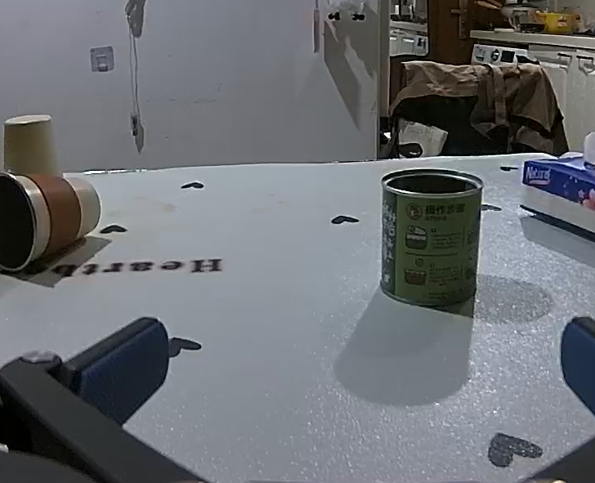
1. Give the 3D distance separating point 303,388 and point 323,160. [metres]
1.184 m
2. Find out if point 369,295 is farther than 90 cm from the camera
nope
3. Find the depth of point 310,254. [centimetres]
53.4 cm
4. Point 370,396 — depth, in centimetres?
33.2 cm
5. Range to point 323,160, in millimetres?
1491 mm
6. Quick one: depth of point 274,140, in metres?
1.463 m
